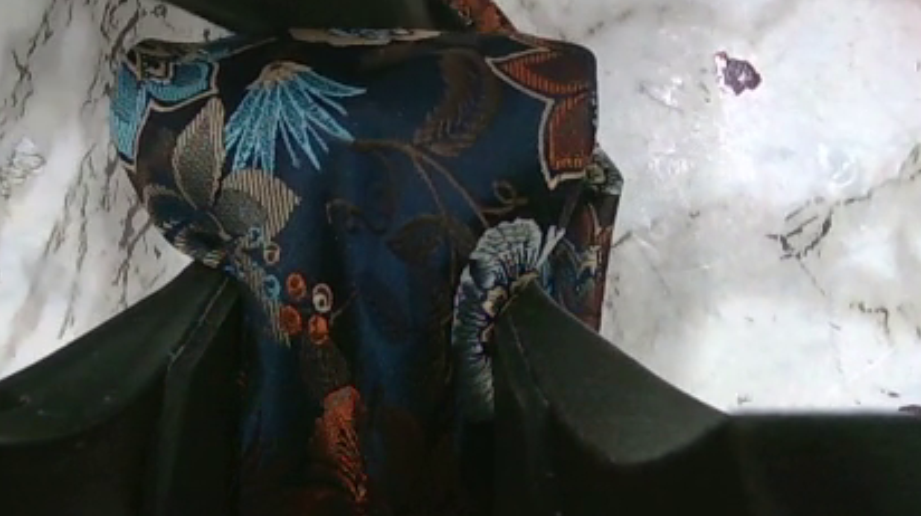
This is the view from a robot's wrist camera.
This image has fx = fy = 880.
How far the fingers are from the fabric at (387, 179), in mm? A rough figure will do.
53 millimeters
